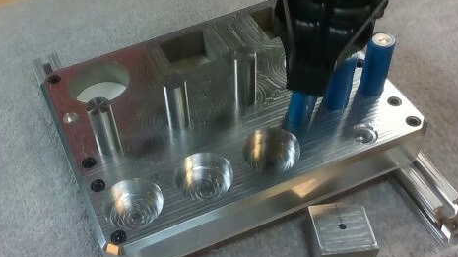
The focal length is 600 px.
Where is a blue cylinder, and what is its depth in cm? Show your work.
Position in the image: (381, 43)
Endpoints: (364, 61), (389, 67)
Size in the image = sqrt((389 - 364)^2 + (67 - 61)^2) = 26 px
True size: about 1.8 cm
Depth = focal length * true size / size in the image = 600 * 1.8 / 26 = 41.5 cm
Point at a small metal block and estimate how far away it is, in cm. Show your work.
Position in the image: (340, 234)
Endpoints: (307, 240), (373, 234)
Size in the image = sqrt((373 - 307)^2 + (240 - 234)^2) = 66 px
True size: about 4.4 cm
Depth = focal length * true size / size in the image = 600 * 4.4 / 66 = 40.0 cm
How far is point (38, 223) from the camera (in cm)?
46.7
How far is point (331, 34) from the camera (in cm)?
32.3
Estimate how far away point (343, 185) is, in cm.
43.2
